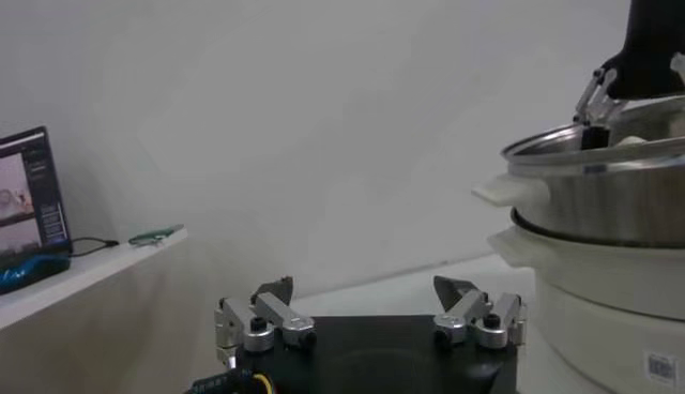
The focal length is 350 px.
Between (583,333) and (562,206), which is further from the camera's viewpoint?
(583,333)

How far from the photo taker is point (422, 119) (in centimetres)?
65.3

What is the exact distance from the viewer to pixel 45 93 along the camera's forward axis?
0.723 m

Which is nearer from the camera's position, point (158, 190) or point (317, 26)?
point (317, 26)

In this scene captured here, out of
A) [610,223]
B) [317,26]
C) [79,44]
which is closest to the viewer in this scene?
[610,223]

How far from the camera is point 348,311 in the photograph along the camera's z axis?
60.5 cm

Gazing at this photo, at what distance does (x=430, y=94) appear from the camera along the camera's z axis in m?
0.644

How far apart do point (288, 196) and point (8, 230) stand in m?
0.542

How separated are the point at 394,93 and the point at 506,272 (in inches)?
14.59

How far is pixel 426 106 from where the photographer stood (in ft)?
2.126

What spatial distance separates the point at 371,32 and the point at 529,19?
0.896 ft

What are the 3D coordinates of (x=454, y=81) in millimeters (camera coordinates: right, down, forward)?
(197, -214, 635)

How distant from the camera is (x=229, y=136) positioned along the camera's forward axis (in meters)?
0.697

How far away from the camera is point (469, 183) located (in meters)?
0.664

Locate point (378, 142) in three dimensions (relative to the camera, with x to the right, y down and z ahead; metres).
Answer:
(0.062, -0.109, 0.669)

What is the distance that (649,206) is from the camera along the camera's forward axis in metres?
0.236

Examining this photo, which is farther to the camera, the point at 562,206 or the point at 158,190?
the point at 158,190

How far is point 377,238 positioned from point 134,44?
61.4 cm

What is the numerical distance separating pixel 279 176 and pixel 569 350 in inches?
21.22

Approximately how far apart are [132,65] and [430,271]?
71.5cm

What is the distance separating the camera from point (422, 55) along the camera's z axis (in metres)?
0.633

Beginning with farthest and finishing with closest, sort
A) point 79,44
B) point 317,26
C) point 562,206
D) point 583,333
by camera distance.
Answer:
1. point 79,44
2. point 317,26
3. point 583,333
4. point 562,206

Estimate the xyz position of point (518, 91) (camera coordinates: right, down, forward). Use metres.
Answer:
(0.310, -0.195, 0.627)
